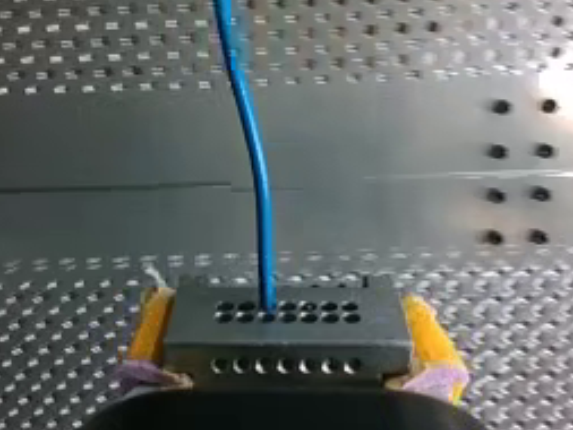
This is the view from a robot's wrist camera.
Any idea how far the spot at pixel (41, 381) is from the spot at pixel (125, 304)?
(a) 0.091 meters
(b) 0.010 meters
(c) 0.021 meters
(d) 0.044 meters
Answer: a
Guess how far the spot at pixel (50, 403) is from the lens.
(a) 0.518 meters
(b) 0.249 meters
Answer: a
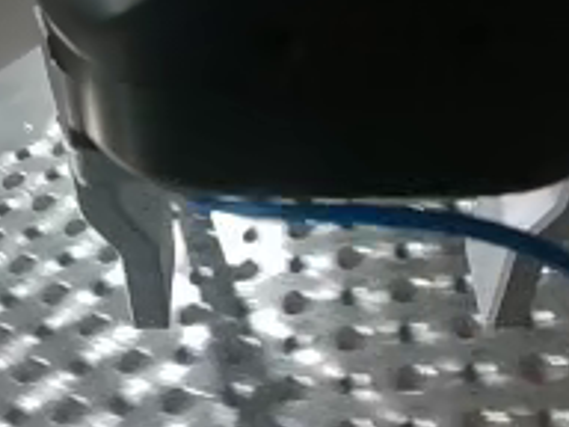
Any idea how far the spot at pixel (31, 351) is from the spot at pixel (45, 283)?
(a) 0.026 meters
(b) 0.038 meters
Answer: a
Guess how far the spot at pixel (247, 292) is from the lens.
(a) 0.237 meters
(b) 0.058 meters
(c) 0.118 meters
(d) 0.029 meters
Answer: a
